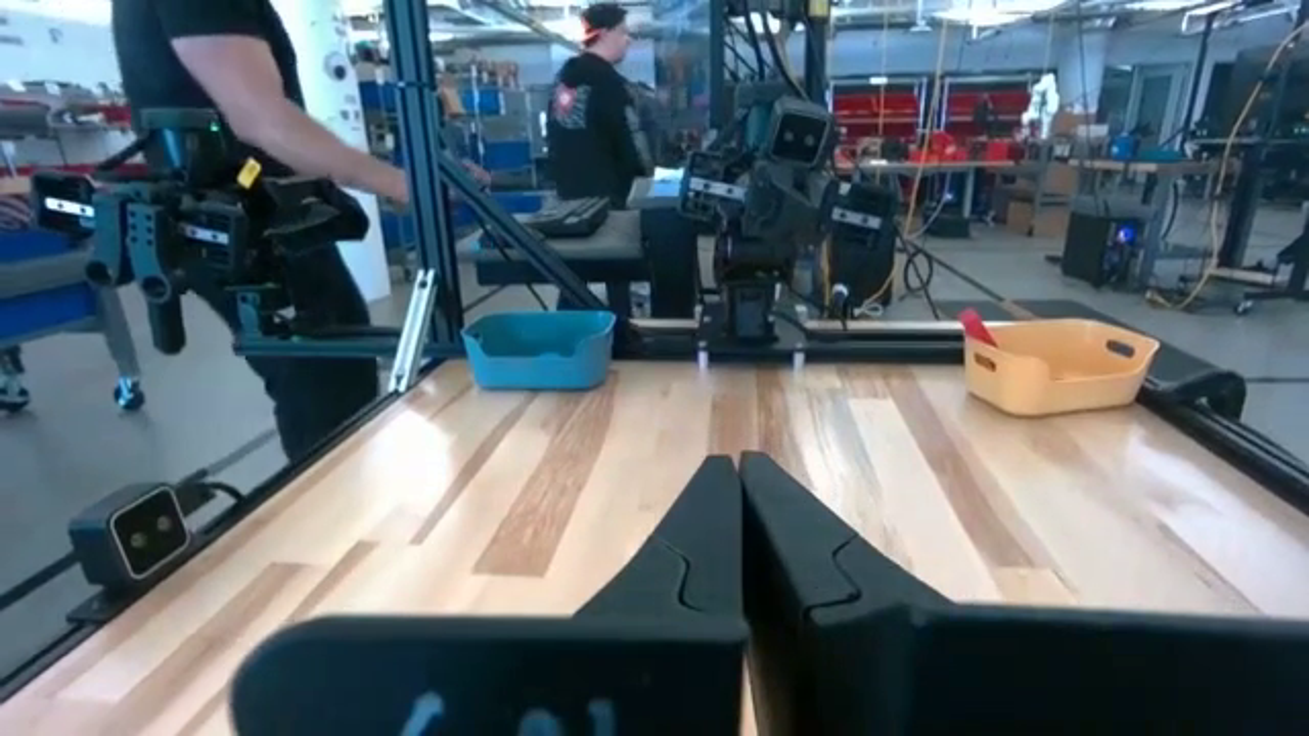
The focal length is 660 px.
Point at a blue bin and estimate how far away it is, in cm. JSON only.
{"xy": [561, 366], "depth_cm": 66.8}
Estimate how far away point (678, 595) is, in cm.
6.1
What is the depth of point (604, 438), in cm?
57.7
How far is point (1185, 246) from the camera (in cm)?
460.0
